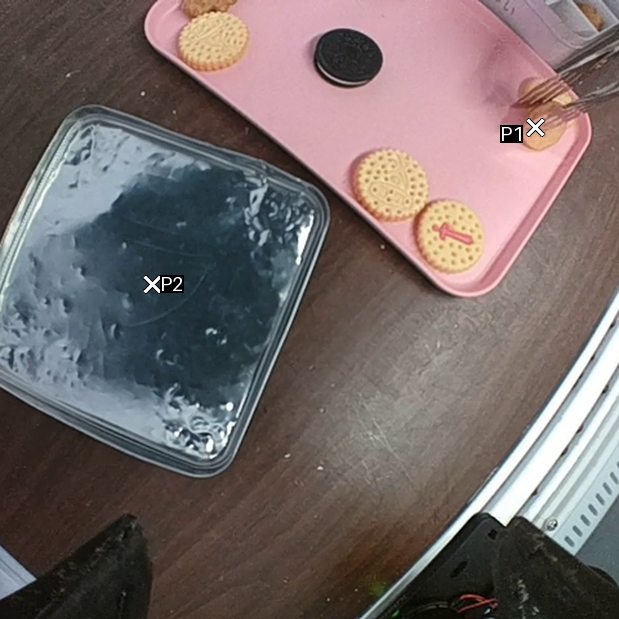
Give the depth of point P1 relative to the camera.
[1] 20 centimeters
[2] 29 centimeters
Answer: 2
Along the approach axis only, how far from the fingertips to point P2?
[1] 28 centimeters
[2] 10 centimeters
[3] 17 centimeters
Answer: 3
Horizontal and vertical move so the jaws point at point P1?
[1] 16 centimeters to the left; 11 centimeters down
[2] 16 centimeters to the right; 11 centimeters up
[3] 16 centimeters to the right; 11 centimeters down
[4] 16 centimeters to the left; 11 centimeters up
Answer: 2
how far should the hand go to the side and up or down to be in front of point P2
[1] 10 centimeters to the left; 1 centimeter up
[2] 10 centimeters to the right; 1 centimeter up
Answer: 1
